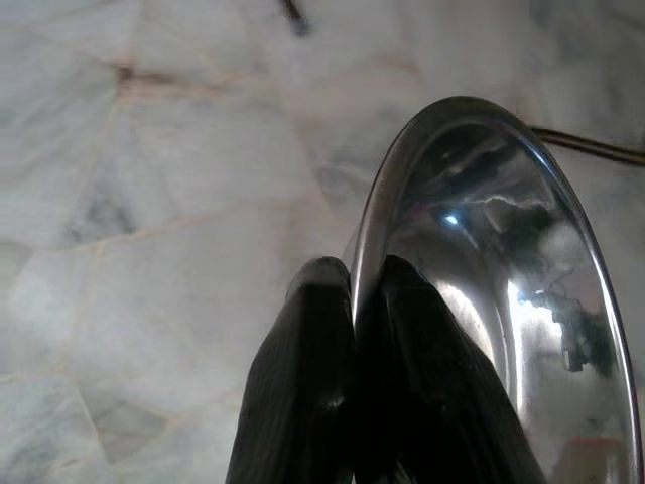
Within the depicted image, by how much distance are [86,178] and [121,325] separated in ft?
0.799

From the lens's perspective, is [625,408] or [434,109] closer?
[434,109]

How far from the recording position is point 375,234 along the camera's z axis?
84mm

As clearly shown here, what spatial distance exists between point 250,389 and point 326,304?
18 millimetres

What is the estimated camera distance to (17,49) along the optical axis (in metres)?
0.724

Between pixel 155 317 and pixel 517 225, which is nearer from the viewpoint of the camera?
pixel 517 225

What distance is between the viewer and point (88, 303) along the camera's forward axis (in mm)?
642

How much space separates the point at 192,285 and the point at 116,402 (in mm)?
211

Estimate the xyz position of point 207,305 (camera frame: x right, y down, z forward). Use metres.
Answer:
(-0.193, 0.102, 0.666)

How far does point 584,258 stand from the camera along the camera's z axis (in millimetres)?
190

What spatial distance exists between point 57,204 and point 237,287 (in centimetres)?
31.5

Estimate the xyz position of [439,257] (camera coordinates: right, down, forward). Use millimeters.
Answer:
(48, 7, 174)

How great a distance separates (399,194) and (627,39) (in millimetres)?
1058

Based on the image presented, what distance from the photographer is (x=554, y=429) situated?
0.181m

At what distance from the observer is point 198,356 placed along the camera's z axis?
2.147 ft

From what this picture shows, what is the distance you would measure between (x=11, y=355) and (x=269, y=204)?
0.457m

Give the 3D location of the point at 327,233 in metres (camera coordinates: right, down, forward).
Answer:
(0.002, -0.015, 0.712)

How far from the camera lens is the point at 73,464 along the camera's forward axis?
615 mm

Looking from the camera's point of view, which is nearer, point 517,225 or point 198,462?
point 517,225

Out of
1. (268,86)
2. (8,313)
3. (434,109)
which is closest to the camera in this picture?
(434,109)

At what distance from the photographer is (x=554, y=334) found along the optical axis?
0.192 m

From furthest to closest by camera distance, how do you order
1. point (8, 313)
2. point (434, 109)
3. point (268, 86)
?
point (268, 86), point (8, 313), point (434, 109)

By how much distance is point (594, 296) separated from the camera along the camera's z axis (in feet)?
0.620
